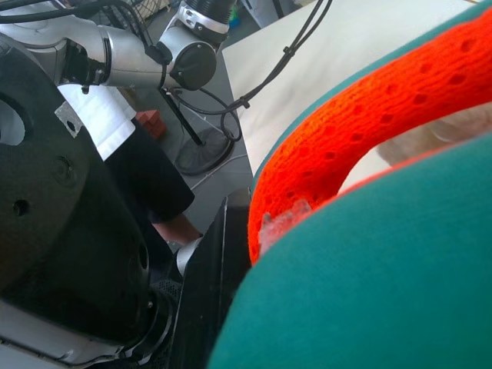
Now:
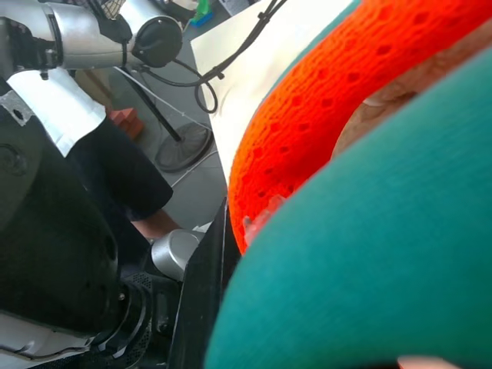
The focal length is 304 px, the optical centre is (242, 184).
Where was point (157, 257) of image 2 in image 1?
[182, 265]
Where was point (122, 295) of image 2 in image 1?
[150, 303]
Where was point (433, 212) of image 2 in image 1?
out of view
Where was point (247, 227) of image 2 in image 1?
moved
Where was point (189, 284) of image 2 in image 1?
on the gripper
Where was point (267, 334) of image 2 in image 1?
out of view
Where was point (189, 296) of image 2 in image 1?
on the gripper
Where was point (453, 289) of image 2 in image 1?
out of view
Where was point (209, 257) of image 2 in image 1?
on the gripper
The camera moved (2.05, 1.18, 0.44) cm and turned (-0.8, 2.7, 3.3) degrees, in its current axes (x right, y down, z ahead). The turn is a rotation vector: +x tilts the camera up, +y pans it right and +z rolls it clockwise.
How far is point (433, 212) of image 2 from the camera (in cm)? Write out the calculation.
In image 1: out of view, so can't triangulate
Depth by eye ≈ 4.6 cm
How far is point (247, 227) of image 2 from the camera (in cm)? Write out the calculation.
In image 1: it moved, so can't triangulate
Depth by eye ≈ 6.8 cm
